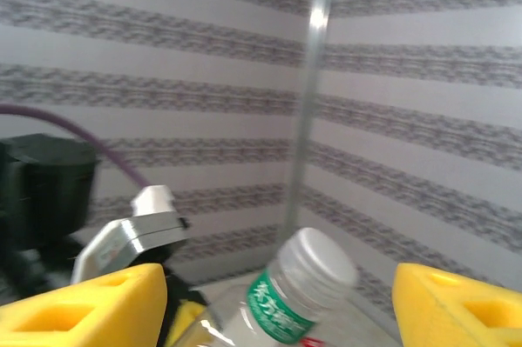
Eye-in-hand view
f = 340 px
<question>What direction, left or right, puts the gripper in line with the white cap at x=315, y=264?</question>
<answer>right</answer>
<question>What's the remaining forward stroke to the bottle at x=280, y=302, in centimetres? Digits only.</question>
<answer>6.0</answer>
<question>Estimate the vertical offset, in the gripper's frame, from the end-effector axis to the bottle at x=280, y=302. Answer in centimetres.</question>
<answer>down: 7.8</answer>
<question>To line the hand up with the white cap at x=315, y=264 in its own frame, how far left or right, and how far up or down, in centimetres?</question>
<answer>right: 1.8, down: 5.8</answer>
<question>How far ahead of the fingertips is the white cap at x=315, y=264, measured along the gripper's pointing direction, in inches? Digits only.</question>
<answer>2.6</answer>
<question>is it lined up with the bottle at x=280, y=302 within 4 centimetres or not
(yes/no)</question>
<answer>No</answer>
